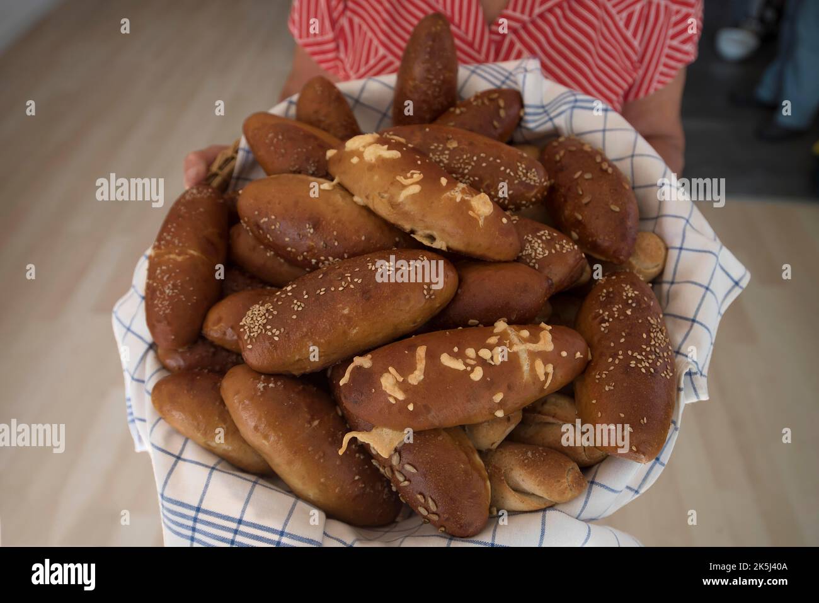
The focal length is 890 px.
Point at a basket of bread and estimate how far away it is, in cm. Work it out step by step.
Pixel: (418, 315)
Edge pixels: (128, 394), (718, 242)
Apparent span = sqrt((718 - 128)^2 + (394 - 242)^2) = 609 px
Real span: about 42.0 cm
Depth = focal length * real span / apparent span = 890 * 42.0 / 609 = 61.4 cm
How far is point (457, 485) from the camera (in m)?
0.574
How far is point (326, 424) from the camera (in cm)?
60.2
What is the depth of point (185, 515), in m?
0.592
